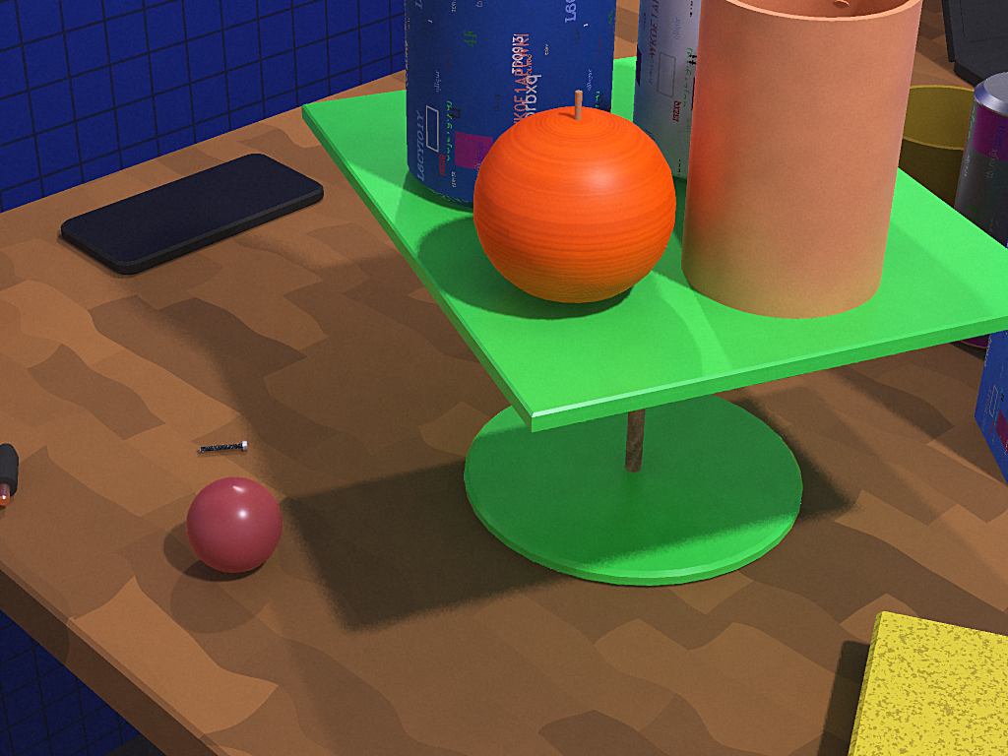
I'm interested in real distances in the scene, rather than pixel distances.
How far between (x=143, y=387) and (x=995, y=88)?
1.431ft

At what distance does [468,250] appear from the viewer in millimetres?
664

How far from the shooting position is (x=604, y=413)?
1.907ft

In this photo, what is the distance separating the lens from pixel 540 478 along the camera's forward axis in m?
0.78

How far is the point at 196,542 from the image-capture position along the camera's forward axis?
711mm

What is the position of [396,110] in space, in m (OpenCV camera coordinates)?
(-0.048, -0.119, 0.773)

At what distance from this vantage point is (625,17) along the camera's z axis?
50.26 inches

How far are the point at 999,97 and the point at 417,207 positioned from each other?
1.004 feet

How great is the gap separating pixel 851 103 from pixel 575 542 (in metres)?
0.24

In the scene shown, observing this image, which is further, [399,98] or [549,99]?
[399,98]

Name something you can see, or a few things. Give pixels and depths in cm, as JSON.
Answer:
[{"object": "ball", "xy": [233, 525], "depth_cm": 70.4}, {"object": "mug", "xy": [795, 151], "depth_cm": 58.9}]

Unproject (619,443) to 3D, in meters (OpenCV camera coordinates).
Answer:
(0.053, 0.030, 0.799)

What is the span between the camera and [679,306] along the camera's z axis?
630 millimetres

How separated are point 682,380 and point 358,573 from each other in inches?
7.99

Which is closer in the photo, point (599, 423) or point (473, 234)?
point (473, 234)

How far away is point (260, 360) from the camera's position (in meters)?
0.87

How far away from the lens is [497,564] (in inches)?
28.96

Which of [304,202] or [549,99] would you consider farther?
[304,202]
